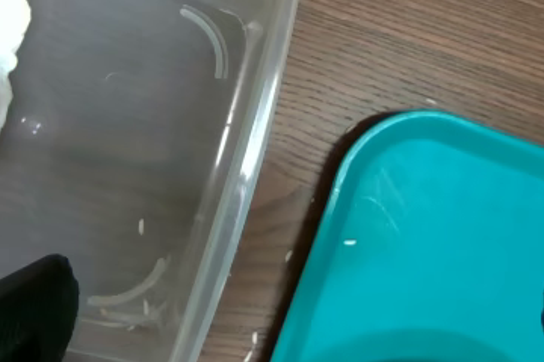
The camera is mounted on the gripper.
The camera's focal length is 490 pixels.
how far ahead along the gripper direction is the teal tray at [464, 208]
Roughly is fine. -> To be level with the teal tray at [464, 208], the gripper must still advance 6 in.
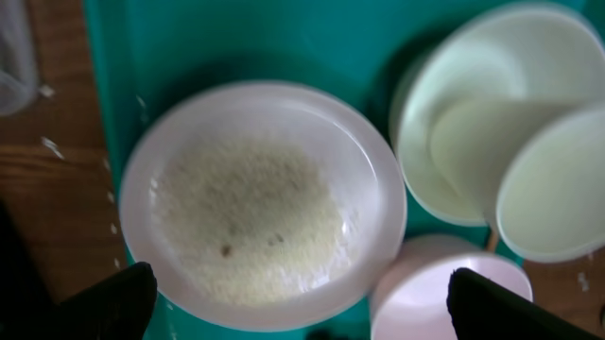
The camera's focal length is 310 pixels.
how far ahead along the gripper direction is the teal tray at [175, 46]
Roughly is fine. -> To be level with the teal tray at [175, 46], the gripper must still advance 5 in.
